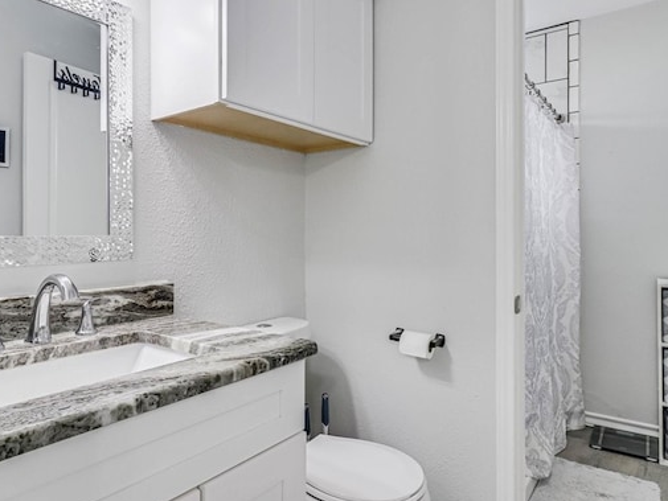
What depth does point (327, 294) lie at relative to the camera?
187 cm

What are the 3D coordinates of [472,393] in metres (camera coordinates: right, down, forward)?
(0.45, 0.47, 1.56)

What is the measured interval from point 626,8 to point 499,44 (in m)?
1.86

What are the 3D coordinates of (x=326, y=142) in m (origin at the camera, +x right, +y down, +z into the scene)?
(-0.03, -0.39, 1.70)

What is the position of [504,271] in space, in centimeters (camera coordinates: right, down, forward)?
(53, 7, 150)

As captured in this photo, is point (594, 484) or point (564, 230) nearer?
point (594, 484)

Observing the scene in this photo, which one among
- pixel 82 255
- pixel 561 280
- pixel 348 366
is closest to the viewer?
pixel 82 255

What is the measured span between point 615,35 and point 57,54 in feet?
9.66

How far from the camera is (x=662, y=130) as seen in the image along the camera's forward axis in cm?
268

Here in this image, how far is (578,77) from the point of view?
115 inches

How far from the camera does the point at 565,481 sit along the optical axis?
2.20m

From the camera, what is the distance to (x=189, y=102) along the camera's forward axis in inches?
47.6

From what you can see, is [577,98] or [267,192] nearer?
[267,192]

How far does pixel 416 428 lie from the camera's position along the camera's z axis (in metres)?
1.67

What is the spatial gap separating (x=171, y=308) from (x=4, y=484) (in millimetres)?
789

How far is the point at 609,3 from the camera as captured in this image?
2721 mm

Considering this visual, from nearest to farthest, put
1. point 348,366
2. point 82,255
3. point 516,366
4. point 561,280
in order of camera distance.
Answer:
point 82,255 < point 516,366 < point 348,366 < point 561,280

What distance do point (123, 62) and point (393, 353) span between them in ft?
4.21

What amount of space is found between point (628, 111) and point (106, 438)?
3.07 m

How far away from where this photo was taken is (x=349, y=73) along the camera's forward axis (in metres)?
1.62

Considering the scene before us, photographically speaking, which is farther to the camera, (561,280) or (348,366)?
(561,280)

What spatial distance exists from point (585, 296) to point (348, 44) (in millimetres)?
2188

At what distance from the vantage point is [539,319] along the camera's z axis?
214 centimetres
